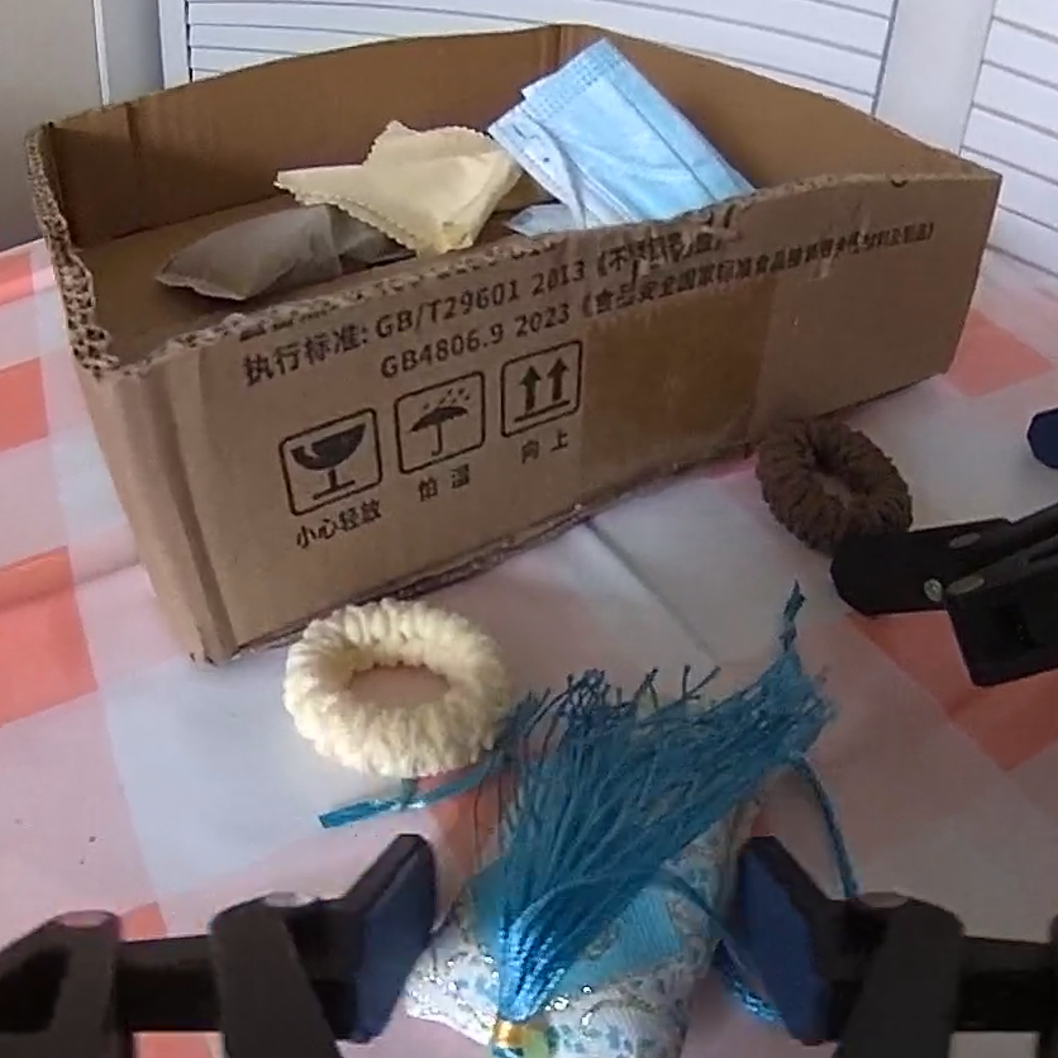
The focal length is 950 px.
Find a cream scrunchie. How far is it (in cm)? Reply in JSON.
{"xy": [395, 705], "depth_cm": 19.2}
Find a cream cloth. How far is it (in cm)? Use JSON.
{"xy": [411, 190], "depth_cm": 30.6}
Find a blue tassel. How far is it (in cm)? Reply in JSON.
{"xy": [639, 785], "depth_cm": 14.8}
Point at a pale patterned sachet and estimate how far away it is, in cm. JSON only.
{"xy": [601, 1000], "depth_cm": 13.5}
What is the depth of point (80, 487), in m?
0.239
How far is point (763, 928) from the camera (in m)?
0.123
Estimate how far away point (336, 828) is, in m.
0.175
